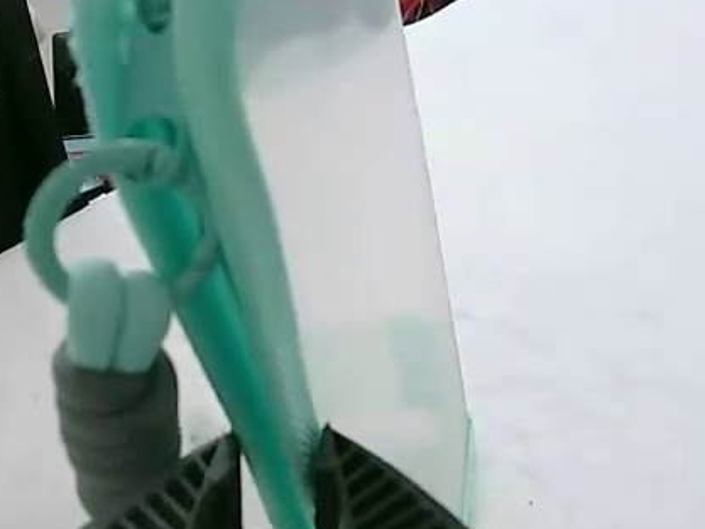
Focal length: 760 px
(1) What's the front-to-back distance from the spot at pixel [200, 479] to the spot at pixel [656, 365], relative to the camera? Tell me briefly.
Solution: Roughly 0.193 m farther from the camera.
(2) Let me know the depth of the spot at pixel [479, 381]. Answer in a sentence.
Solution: That's 0.320 m.
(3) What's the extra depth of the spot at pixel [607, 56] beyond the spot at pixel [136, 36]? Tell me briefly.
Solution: Something like 0.448 m.
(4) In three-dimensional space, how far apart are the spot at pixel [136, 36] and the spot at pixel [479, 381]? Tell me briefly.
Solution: Roughly 0.246 m.
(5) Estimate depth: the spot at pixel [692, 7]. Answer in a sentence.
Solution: It's roughly 0.596 m from the lens.
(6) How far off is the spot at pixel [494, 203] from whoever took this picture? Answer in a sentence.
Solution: It's 0.425 m away.
